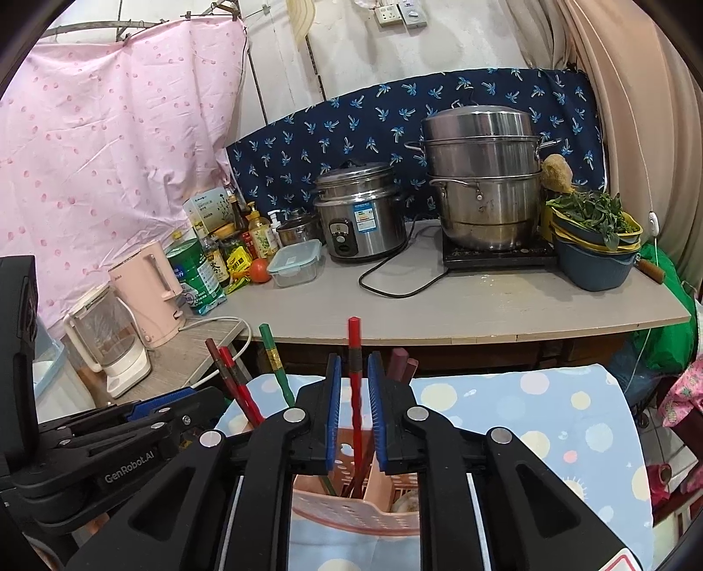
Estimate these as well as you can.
Prompt: Which of the spot at (131, 336) and the spot at (311, 224) is at the front, depth-wise?
Options: the spot at (311, 224) | the spot at (131, 336)
Response: the spot at (131, 336)

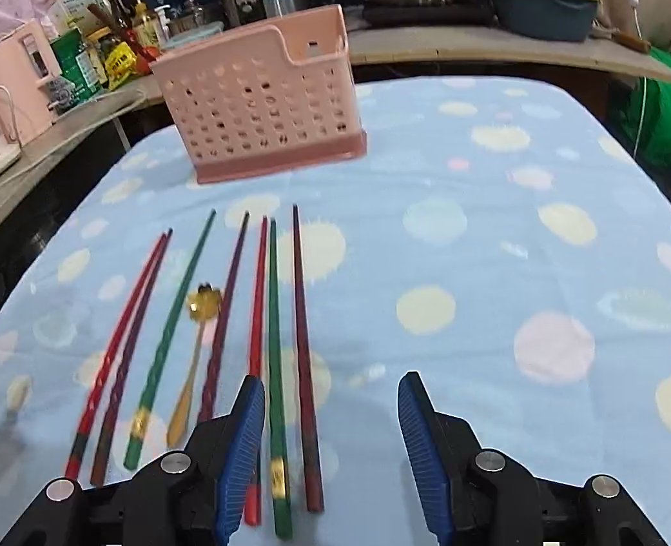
Prompt: Which of the spot at (625, 456) and the spot at (468, 235) is at the front, depth-wise?
Options: the spot at (468, 235) | the spot at (625, 456)
Response: the spot at (625, 456)

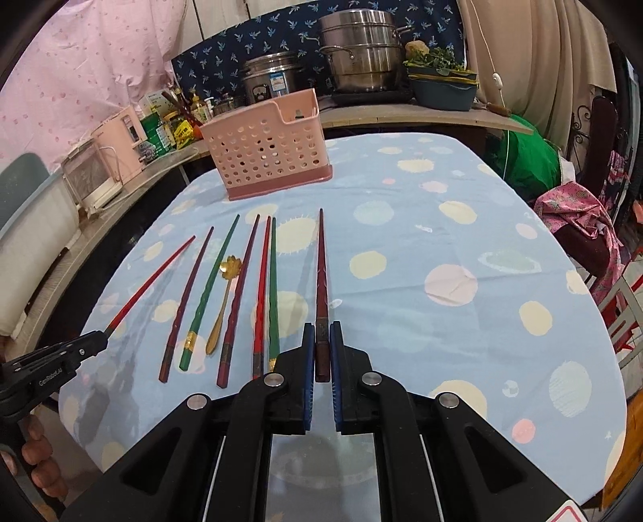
Prompt: Which of the spot at (473, 89) and the spot at (163, 253) is at the front, depth-wise?
Options: the spot at (473, 89) | the spot at (163, 253)
Response: the spot at (163, 253)

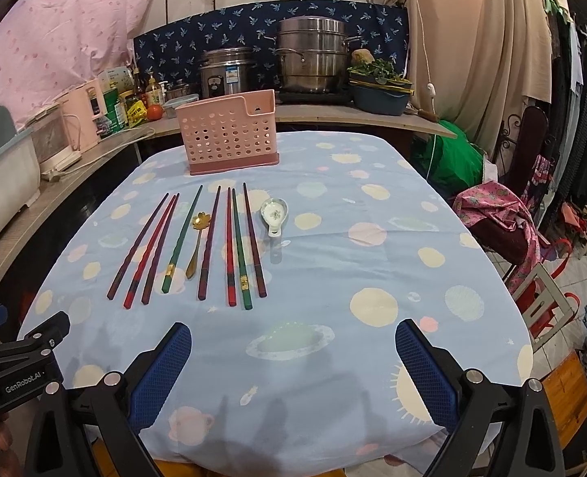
Prompt: Which of the spot at (220, 180) and the spot at (355, 300) is at the front, depth-wise?
Options: the spot at (355, 300) | the spot at (220, 180)
Response: the spot at (355, 300)

